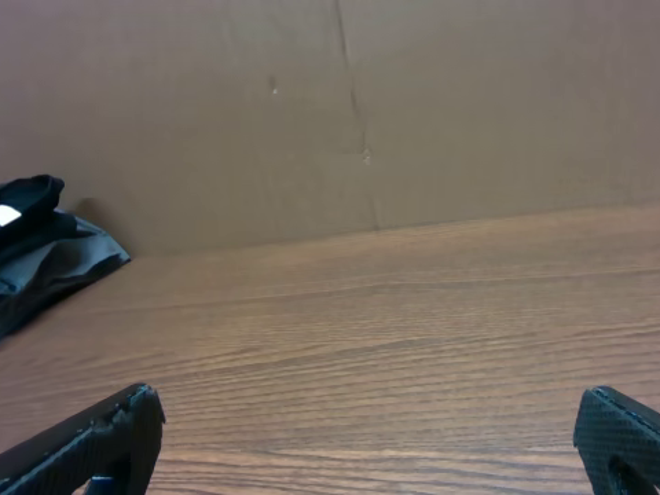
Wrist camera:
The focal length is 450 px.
**At what distance from the camera does the brown wall seen at (483, 110) appear? (in inches)**
about 21.4 inches

**What distance separates the spot at pixel (497, 446) from the camera? (in inches)**
about 11.3 inches

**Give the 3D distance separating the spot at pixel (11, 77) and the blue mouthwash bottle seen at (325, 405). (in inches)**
no blue mouthwash bottle in view

**Please tell me whether the spot at pixel (444, 206) or the spot at pixel (653, 263) is farther from the camera.**
the spot at pixel (444, 206)

